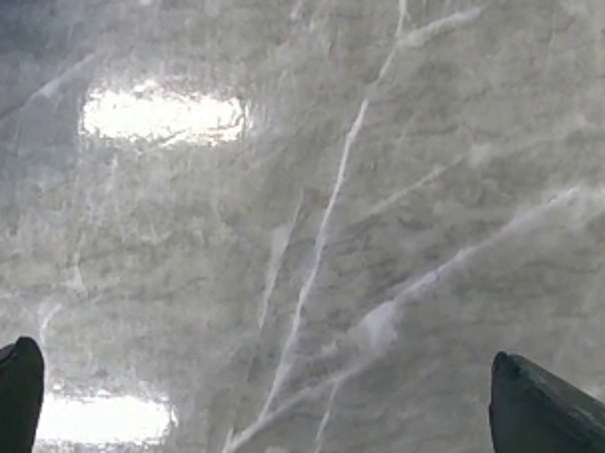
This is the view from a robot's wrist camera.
Length of the straight line joining pixel (80, 308) and pixel (198, 452)? Measure in metres.
Approx. 0.063 metres.
How far is pixel (52, 384) to pixel (304, 284)? Measure in metres.
Approx. 0.091 metres.
Quick one: depth of pixel (198, 452)? Measure in metres.
Approx. 0.262 metres.
is the camera less than 0.1 metres away from pixel (578, 40)
No.
Along the viewing direction, how far away is pixel (52, 384)? Measure in metres.
Approx. 0.258 metres.
What's the distance from my viewpoint to pixel (222, 198)? Measure in metres.
Approx. 0.258 metres.
